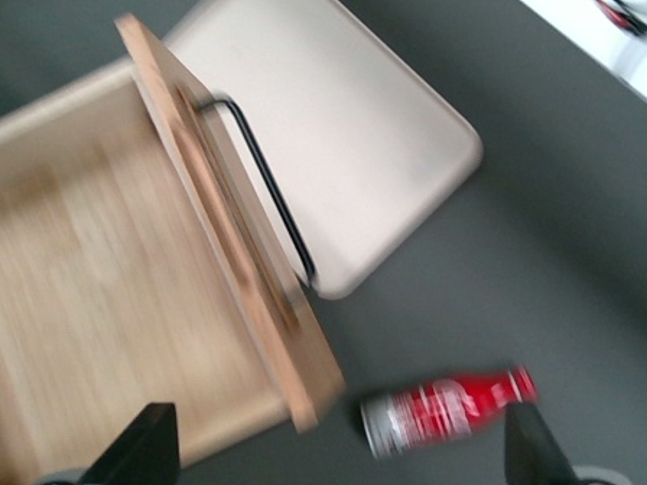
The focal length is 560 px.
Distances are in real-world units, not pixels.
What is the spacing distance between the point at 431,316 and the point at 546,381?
15.0 cm

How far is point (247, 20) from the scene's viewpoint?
2.290 feet

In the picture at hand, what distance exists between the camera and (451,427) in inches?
23.57

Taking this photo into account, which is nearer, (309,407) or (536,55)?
(309,407)

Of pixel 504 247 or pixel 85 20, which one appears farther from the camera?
pixel 85 20

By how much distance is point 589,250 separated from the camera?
0.619m

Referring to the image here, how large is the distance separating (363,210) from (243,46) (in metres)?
0.256

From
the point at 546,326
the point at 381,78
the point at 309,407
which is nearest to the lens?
the point at 309,407

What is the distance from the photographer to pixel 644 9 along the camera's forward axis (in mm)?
616

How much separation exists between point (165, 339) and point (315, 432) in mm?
319

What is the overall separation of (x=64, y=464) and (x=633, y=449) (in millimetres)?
569

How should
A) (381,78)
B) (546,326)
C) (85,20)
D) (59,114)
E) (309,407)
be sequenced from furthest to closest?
(85,20) → (381,78) → (546,326) → (59,114) → (309,407)

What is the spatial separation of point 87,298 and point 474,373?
16.68 inches

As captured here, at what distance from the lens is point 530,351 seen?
627mm

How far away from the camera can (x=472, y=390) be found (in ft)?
1.972

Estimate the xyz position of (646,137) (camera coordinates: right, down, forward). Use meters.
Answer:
(0.376, -0.122, 0.612)

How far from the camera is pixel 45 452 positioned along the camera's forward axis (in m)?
0.411

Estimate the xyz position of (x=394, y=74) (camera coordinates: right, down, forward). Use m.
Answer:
(0.087, -0.205, 0.664)

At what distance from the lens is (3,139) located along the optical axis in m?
0.398

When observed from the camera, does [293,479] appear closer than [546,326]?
No

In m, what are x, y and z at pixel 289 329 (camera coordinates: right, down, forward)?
(-0.021, 0.056, 0.362)

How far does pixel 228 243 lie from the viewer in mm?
325

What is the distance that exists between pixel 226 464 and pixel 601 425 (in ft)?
1.439
